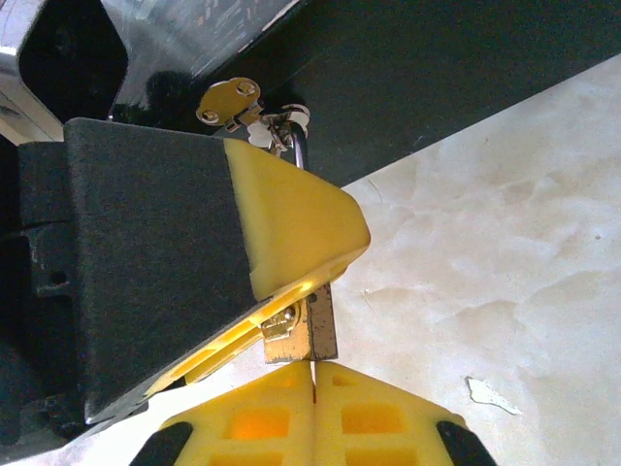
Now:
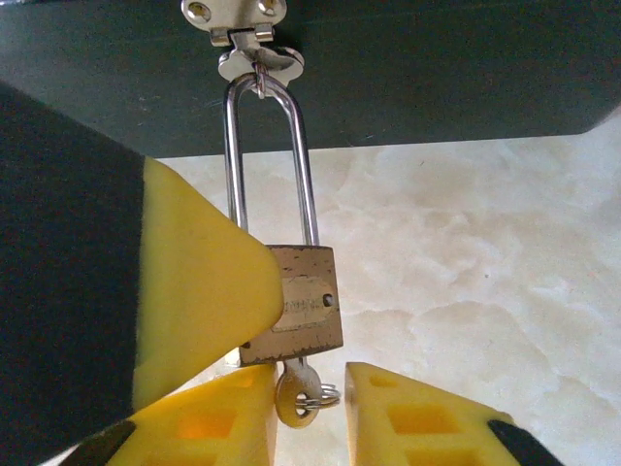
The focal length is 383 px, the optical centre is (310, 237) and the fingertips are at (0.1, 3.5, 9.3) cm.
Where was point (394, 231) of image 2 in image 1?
[474, 220]
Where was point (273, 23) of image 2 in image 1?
[256, 98]
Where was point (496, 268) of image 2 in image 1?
[608, 225]
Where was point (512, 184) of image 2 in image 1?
[604, 121]
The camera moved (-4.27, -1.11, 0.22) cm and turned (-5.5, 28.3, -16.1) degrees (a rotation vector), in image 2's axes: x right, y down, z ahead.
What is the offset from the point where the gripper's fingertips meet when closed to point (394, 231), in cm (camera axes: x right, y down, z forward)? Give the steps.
Match in image 1: (474, 220)
Lens distortion: small
Corrected for the turn = (474, 220) rotated by (5.5, -28.3, 16.1) degrees = (282, 203)
Shift in x = 282 − 394 = -112 px
Pixels from centre = 282 − 310 = -28 px
Depth = (focal length × move right − pixels from centre × move ahead) ÷ shift = (383 × (-4.27) − (-28) × 0.22) ÷ (-112) = (-1635.41 − (-6.16)) ÷ (-112) = -1629.25 ÷ (-112) = 14.5 cm
Right of the camera = (x − centre x) × depth ÷ focal length = (394 − 310) × 14.5 ÷ 383 = 3.2 cm
Down from the camera = (y − centre y) × depth ÷ focal length = (231 − 237) × 14.5 ÷ 383 = -0.2 cm
From the fingertips = (right, down, depth) − fingertips = (3.2, -0.2, 14.5) − (0.1, 3.5, 9.3) = (3.1, -3.7, 5.2) cm
Is that point where the fingertips would close? no
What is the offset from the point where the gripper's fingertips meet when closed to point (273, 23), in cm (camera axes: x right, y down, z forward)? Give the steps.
Match in image 1: (256, 98)
Lens distortion: small
Corrected for the turn = (256, 98) rotated by (5.5, -28.3, 16.1) degrees = (86, -21)
Shift in x = 86 − 273 = -187 px
Pixels from centre = 86 − 310 = -224 px
Depth = (focal length × move right − pixels from centre × move ahead) ÷ shift = (383 × (-4.27) − (-224) × 0.22) ÷ (-187) = (-1635.41 − (-49.28)) ÷ (-187) = -1586.13 ÷ (-187) = 8.5 cm
Right of the camera = (x − centre x) × depth ÷ focal length = (273 − 310) × 8.5 ÷ 383 = -0.8 cm
Down from the camera = (y − centre y) × depth ÷ focal length = (23 − 237) × 8.5 ÷ 383 = -4.7 cm
From the fingertips = (right, down, depth) − fingertips = (-0.8, -4.7, 8.5) − (0.1, 3.5, 9.3) = (-0.9, -8.2, -0.8) cm
Is that point where the fingertips would close? no
